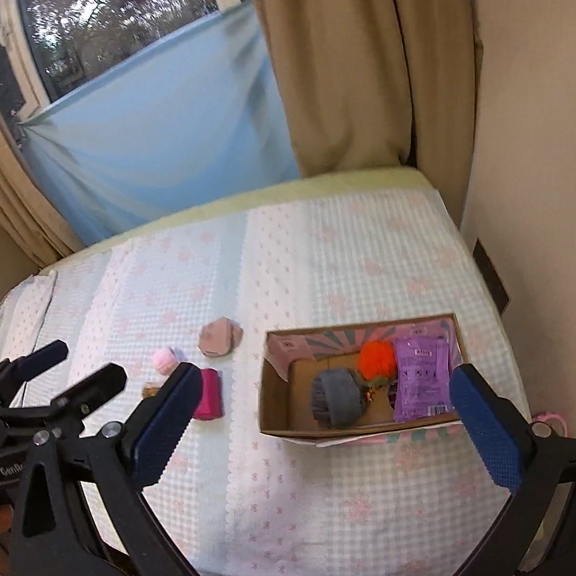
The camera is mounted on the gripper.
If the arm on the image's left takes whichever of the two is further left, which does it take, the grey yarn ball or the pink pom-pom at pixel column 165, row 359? the pink pom-pom
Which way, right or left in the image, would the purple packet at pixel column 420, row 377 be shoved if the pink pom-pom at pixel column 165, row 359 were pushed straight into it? right
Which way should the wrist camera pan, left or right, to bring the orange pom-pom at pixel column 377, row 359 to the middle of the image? right
